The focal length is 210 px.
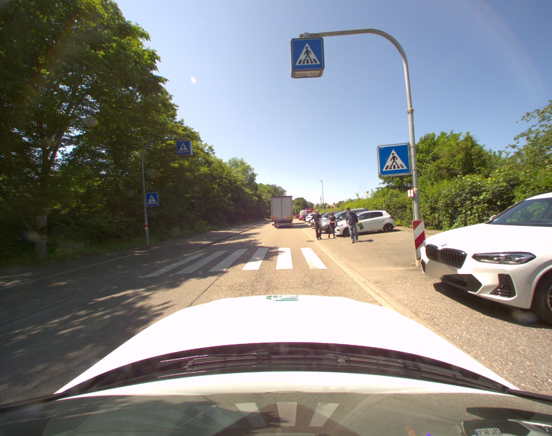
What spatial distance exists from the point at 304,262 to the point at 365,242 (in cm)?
446

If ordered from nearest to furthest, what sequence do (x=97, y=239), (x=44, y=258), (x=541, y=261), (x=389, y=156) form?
(x=541, y=261)
(x=389, y=156)
(x=44, y=258)
(x=97, y=239)

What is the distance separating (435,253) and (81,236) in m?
14.9

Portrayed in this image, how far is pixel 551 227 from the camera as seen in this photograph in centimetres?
288

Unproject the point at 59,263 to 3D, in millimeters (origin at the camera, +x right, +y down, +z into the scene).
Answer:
(-9035, 1863, 8448)

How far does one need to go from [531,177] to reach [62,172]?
61.3 ft

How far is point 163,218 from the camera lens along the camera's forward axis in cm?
1731

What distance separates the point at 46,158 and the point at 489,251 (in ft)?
46.0

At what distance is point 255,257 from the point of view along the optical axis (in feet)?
24.9

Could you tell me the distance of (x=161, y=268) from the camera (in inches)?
281

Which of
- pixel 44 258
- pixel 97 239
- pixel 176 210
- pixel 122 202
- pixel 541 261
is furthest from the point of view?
pixel 176 210

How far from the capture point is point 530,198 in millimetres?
3846

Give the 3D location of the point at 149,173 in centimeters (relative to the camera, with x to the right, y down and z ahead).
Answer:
(-1081, -358, 1716)

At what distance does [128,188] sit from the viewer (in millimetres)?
13233

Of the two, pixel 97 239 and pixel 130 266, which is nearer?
pixel 130 266

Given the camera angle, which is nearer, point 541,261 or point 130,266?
point 541,261

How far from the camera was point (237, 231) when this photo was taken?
2264cm

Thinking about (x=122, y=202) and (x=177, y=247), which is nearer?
(x=177, y=247)

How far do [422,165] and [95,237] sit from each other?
28732 millimetres

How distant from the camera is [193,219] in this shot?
24.3 meters

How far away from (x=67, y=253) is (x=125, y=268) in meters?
4.20

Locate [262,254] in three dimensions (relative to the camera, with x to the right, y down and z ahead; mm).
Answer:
(-699, 1500, 8240)

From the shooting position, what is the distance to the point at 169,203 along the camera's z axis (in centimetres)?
1814
